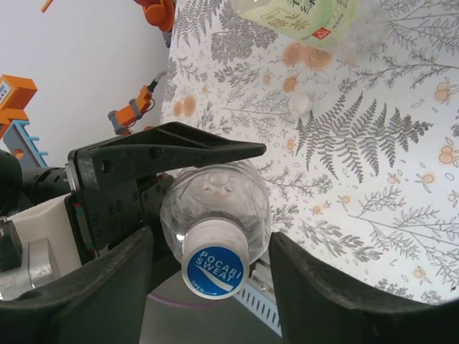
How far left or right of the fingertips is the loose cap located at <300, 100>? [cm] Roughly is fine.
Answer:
11 right
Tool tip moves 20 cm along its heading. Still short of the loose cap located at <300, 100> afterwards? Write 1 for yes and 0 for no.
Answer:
1
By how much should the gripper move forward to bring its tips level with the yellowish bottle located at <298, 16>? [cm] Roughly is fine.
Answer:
20
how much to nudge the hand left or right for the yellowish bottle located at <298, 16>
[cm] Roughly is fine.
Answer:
7 right
